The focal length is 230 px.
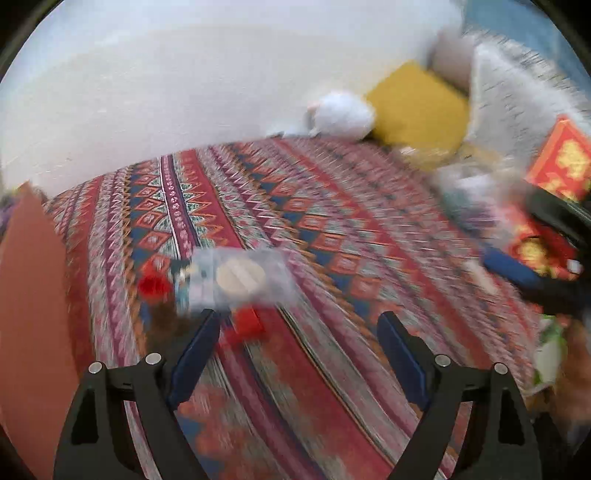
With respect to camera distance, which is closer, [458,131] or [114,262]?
[114,262]

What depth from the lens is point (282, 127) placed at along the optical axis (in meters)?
0.599

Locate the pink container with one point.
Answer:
[33,314]

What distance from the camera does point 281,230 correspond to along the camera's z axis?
1.026 ft

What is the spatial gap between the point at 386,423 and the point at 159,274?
298mm

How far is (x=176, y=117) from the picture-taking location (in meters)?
0.433

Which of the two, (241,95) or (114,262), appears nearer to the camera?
(114,262)

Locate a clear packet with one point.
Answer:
(236, 277)

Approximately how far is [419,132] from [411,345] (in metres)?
0.703

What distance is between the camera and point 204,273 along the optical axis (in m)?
0.241

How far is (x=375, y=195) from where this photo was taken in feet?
1.375

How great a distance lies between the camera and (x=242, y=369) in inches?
7.43

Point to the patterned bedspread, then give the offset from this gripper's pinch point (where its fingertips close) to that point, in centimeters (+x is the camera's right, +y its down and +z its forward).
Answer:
[369, 236], offset (11.5, -5.4, 20.6)

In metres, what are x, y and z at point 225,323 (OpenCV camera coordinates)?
(-0.070, 0.075, 0.214)

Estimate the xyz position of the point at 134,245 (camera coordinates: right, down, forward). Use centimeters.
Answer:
(-21.6, -0.5, 25.2)

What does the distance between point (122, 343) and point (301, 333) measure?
0.641 ft

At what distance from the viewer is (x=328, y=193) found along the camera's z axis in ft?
1.288

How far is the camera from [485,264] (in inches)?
13.55

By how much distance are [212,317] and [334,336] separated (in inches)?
6.36
